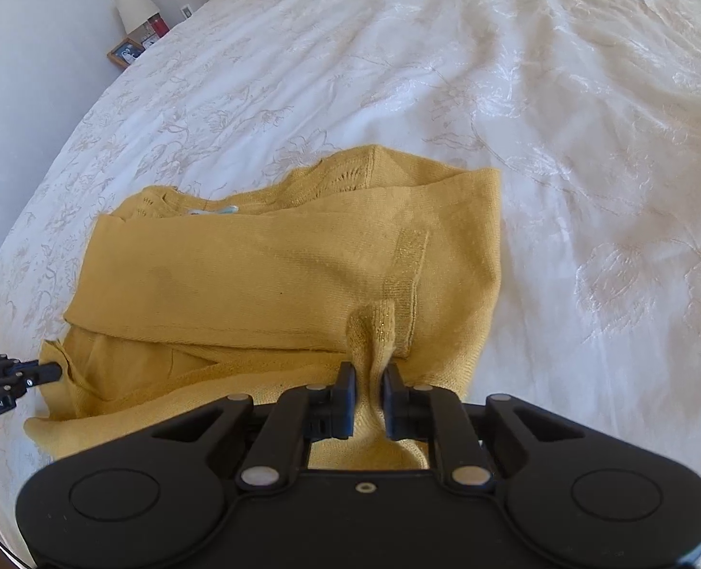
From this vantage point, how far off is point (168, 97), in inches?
21.1
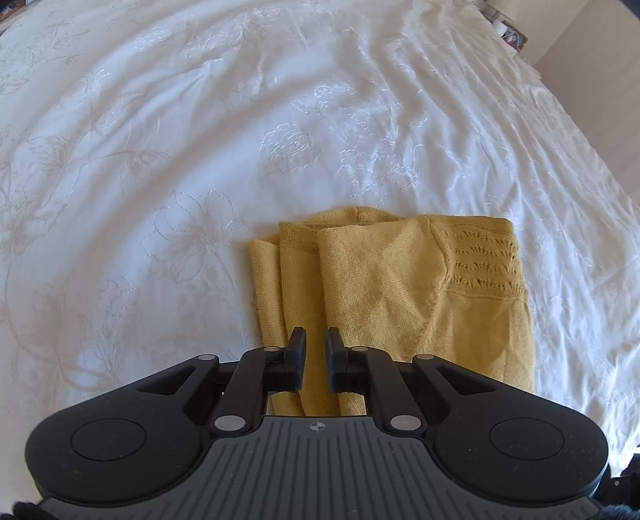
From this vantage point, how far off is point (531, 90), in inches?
23.1
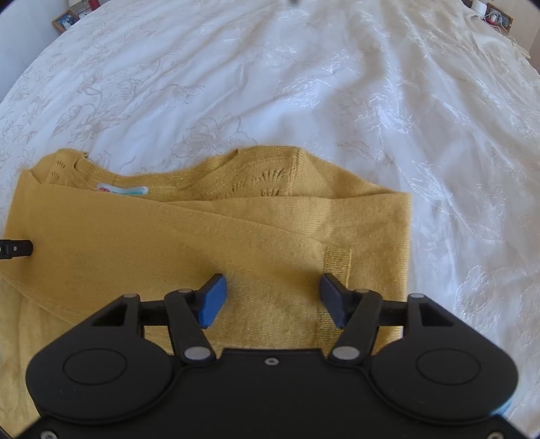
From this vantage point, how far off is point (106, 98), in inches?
10.2
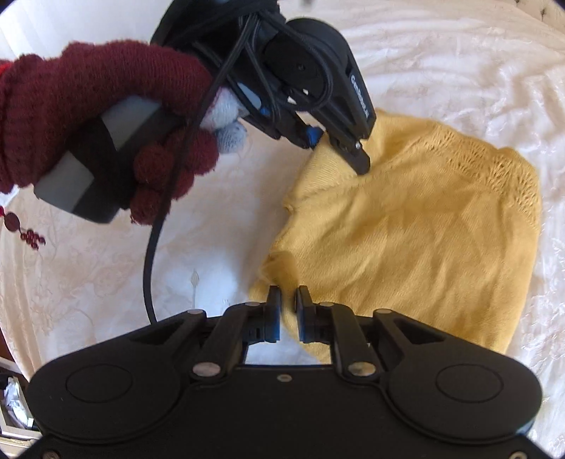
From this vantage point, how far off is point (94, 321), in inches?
7.8
